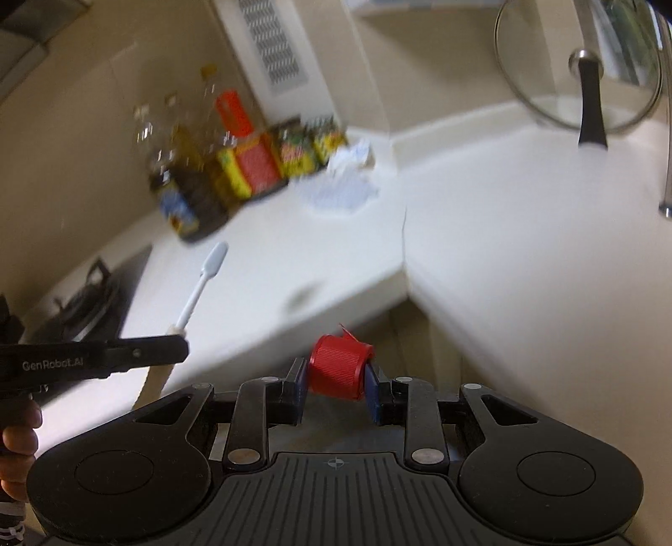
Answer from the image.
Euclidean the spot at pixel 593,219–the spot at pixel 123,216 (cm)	93.7
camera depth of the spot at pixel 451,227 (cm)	30.4
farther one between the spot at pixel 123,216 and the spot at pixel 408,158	spot at pixel 123,216
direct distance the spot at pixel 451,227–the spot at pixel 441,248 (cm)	3.9
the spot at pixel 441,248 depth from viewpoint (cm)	28.3
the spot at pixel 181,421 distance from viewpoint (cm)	6.6
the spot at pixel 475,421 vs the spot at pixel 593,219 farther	spot at pixel 593,219
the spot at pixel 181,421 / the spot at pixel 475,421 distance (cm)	7.3
